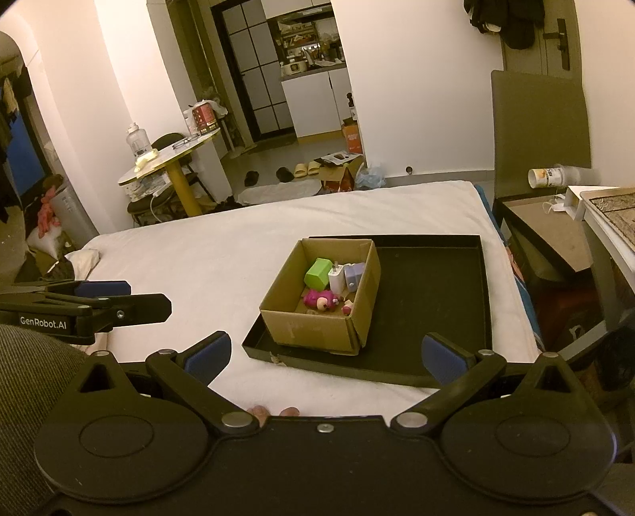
the green block at (319,272) vs point (459,78) nearer: The green block at (319,272)
straight-line distance the green block at (319,272) to the round table at (173,155): 90.2 centimeters
camera-to-round table at (173,155) distance: 107.3 centimeters
point (486,56) distance to camera: 115.3 centimeters
distance camera to point (450,88): 135.2 centimeters
point (461,286) depth from viewpoint: 52.3 centimeters
